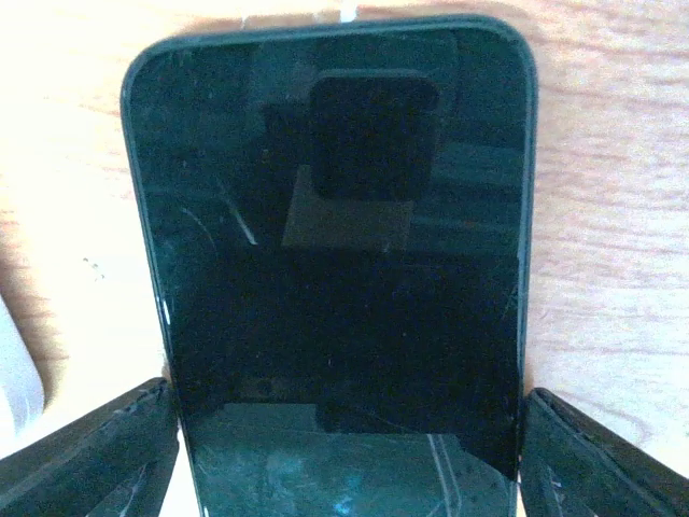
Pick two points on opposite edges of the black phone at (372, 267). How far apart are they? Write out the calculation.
Actual span: about 7.5 cm
Opposite edges: (152, 269), (528, 266)
Span in the image = sqrt((528 - 152)^2 + (269 - 266)^2) = 376 px
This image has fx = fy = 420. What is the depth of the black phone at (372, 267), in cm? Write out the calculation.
Distance = focal length * actual span / span in the image = 420 * 7.5 / 376 = 8.4 cm
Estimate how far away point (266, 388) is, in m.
0.09
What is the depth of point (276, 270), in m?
0.08
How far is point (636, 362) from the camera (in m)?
0.09
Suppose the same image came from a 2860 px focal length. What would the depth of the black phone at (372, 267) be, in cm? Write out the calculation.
Distance = focal length * actual span / span in the image = 2860 * 7.5 / 376 = 57.0 cm
